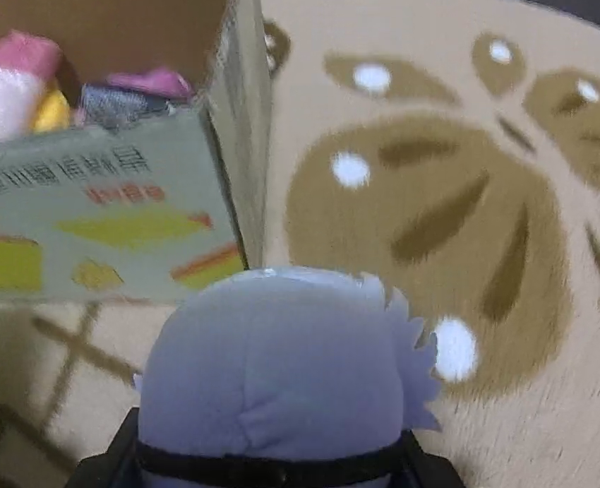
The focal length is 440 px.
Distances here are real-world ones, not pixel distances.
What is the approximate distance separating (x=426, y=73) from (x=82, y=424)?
29.5 cm

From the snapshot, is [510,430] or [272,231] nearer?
[510,430]

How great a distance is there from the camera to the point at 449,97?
26.5cm

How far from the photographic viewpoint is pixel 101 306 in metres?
0.193

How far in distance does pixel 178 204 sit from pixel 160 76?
0.140 m

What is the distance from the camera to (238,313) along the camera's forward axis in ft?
0.282

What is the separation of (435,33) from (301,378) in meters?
0.328

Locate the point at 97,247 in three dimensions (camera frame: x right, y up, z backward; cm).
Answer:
(-7.4, 0.0, -14.7)

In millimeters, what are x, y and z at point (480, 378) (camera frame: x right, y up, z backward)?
(79, -55, -170)

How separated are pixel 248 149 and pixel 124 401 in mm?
117

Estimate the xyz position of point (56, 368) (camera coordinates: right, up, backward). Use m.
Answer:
(-0.114, -0.056, -0.175)

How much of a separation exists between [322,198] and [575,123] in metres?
0.199

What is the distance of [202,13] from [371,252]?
154 mm

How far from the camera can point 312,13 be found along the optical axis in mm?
332

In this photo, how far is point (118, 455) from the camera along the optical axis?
0.081 m

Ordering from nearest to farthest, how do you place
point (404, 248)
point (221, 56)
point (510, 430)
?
1. point (221, 56)
2. point (510, 430)
3. point (404, 248)

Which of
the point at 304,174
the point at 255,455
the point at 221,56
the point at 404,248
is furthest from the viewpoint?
the point at 304,174

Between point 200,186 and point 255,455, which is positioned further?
point 200,186

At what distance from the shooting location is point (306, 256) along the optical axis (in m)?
0.204

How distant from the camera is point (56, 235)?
13.9 cm

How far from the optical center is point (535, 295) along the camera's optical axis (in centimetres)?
19.0

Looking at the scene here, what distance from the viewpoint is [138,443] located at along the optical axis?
8.4 cm

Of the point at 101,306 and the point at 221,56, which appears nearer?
the point at 221,56
